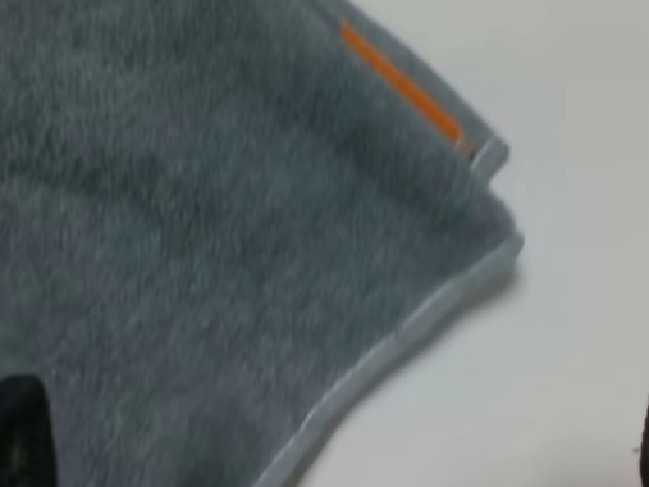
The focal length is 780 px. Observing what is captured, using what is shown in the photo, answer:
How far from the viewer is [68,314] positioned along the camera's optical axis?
0.622ft

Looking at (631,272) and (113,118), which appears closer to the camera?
(113,118)

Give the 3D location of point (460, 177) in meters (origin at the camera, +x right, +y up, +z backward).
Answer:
(0.035, 0.017, -0.200)

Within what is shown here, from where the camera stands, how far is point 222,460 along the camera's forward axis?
19.8 cm

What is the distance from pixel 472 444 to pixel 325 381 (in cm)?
5.2

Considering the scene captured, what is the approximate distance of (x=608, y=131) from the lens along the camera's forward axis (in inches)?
8.97

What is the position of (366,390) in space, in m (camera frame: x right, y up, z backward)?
(0.012, -0.041, -0.218)

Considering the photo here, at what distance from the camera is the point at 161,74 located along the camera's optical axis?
19.2cm

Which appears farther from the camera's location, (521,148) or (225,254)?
(521,148)

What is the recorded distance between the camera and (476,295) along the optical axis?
0.223 meters

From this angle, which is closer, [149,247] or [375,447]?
[149,247]

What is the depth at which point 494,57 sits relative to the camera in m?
0.220

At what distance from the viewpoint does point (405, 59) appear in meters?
0.207

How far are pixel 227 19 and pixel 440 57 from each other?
61 millimetres

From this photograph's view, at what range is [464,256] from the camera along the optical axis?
205 mm

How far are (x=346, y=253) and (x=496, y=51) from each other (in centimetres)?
7.3

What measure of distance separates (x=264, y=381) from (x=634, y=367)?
0.370 feet

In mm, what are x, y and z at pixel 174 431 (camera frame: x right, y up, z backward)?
(-37, -46, -195)

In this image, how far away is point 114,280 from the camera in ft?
0.628
